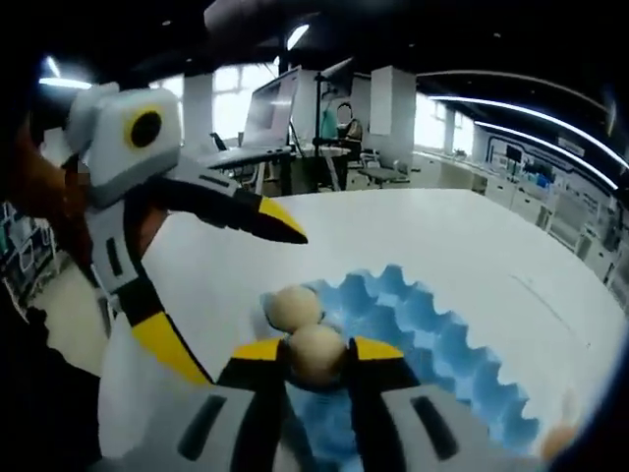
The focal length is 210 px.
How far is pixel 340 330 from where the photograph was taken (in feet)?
0.45

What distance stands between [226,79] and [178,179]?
4.71 m

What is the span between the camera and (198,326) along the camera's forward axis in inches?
6.55

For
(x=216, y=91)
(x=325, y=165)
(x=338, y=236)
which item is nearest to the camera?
(x=338, y=236)

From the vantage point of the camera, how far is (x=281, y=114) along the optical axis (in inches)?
18.75

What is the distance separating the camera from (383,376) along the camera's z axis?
0.214ft

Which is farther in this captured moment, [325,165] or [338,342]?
[325,165]

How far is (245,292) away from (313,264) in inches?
3.75

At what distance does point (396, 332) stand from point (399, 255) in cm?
17.0

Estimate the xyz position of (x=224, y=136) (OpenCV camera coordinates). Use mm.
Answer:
(-1894, -2199, 3512)

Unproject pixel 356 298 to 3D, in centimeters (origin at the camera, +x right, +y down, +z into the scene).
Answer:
(3.6, 5.1, 18.4)

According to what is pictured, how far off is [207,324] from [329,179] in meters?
2.13

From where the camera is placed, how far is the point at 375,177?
83.98 inches

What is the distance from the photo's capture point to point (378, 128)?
3.66 metres

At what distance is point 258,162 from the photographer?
49.6cm

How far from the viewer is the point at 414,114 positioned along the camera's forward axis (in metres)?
3.43

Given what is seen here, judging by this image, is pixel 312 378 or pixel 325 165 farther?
pixel 325 165
